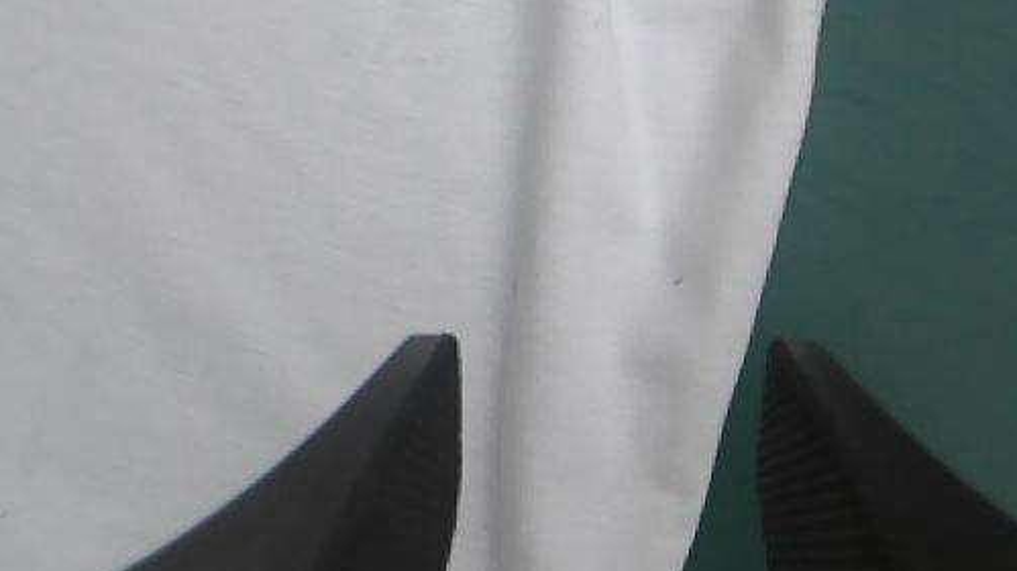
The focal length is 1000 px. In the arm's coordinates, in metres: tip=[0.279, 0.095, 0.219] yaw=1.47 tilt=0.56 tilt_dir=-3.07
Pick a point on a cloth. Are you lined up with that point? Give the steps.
Cloth: at (378, 23)
Going straight down, the gripper lands at: (655, 374)
Gap right in the picture ≈ -0.077 m
Gap up in the picture ≈ 0.091 m
Picture right, in the arm's axes = (cos(yaw), sin(yaw)) = (cos(1.47), sin(1.47)) = (0.101, 0.995)
Picture up, in the arm's axes = (-sin(yaw), cos(yaw)) = (-0.995, 0.101)
Move = gap right * picture right + gap up * picture up = -0.077 * (0.101, 0.995) + 0.091 * (-0.995, 0.101) = (-0.098, -0.067) m
New position = tip + move = (0.279, 0.095) + (-0.098, -0.067) = (0.181, 0.028) m
Distance to move = sqrt((-0.098)^2 + (-0.067)^2) = 0.119 m
Lined up (within 0.02 m)? 0.119 >= 0.02, so no
